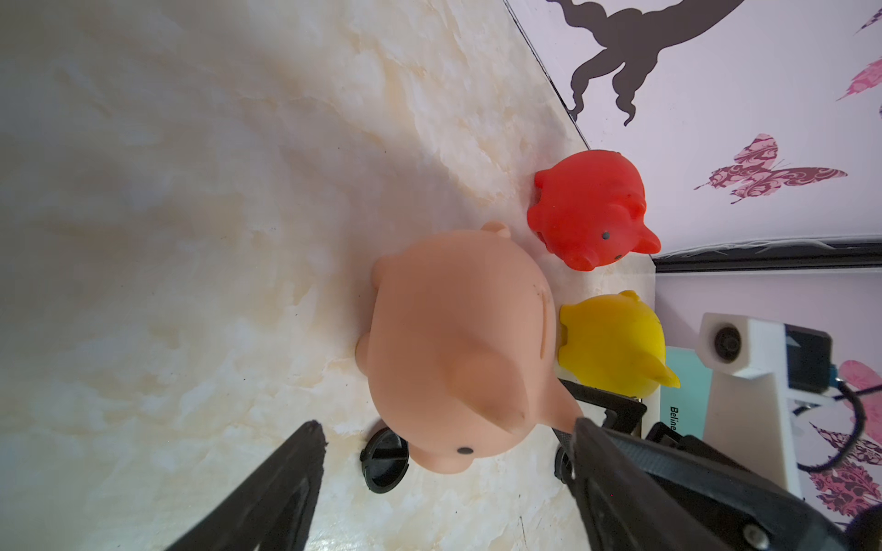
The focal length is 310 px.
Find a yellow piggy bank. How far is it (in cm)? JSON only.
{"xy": [611, 351], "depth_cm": 33.1}
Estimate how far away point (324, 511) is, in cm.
17.0
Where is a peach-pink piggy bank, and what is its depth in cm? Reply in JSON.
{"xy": [436, 305], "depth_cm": 13.2}
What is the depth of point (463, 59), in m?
0.275
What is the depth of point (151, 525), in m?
0.122
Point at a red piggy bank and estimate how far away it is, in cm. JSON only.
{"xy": [586, 213], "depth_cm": 28.9}
